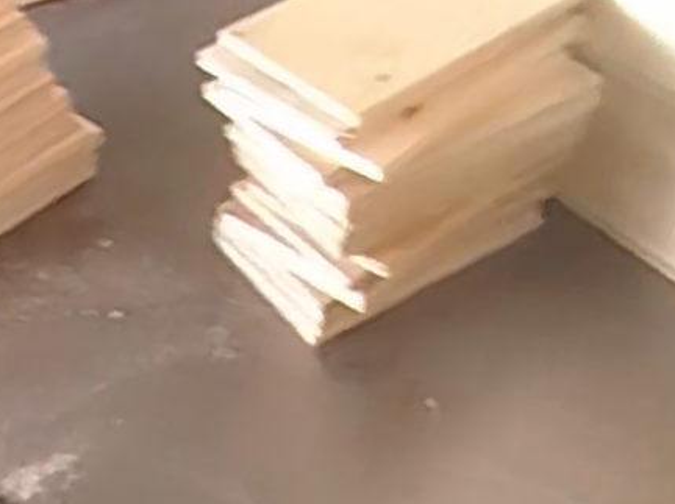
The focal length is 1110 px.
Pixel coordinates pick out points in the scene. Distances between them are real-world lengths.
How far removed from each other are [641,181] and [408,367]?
0.621 ft

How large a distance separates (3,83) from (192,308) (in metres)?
0.185

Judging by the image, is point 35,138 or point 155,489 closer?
point 155,489

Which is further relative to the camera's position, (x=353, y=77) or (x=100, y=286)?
(x=100, y=286)

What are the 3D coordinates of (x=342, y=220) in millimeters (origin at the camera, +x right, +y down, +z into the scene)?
(3, -17, 599)

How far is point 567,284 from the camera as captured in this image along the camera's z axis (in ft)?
2.352

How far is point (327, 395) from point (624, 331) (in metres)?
0.191

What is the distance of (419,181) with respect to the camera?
2.011 feet

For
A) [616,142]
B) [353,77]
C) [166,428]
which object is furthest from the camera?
[616,142]

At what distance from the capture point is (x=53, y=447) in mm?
626

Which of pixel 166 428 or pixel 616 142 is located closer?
pixel 166 428

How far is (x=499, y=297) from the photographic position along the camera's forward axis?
0.717 meters

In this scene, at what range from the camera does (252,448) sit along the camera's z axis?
0.624m

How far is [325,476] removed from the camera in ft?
2.010

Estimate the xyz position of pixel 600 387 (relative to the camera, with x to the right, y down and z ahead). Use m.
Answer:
(0.154, 0.080, 0.653)

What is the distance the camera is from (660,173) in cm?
68.3

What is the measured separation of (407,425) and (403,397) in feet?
0.062

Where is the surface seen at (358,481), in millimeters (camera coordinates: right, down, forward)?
(11, 126, 610)

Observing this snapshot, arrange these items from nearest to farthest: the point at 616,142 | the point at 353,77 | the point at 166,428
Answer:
the point at 353,77, the point at 166,428, the point at 616,142

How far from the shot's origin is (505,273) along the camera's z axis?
733 millimetres

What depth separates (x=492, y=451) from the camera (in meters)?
0.625

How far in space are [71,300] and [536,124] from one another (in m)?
0.315

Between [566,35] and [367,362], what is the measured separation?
0.751ft
